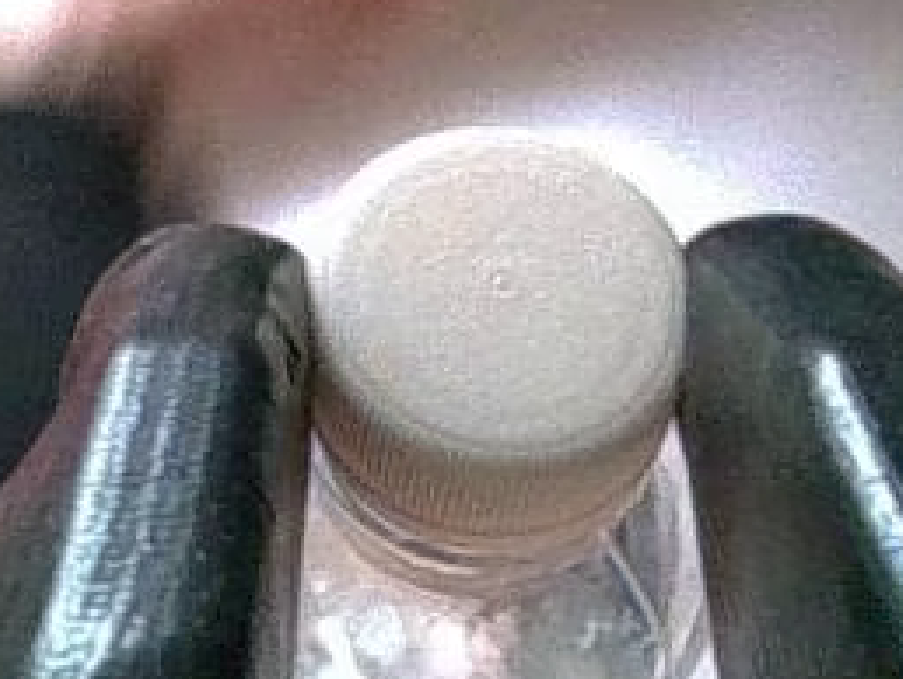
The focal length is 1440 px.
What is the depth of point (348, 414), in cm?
9.6
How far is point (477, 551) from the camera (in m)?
0.101
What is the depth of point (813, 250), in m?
0.087
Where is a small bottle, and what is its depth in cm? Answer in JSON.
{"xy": [502, 558], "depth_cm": 10.2}
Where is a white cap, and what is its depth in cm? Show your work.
Position in the image: (495, 285)
Opposite edges: (498, 131), (498, 540)
Size in pixels = 540 − 131 = 409 px
Actual size ≈ 3.0 cm
Depth = focal length × actual size ÷ size in pixels = 1440 × 3.0 ÷ 409 = 10.6 cm
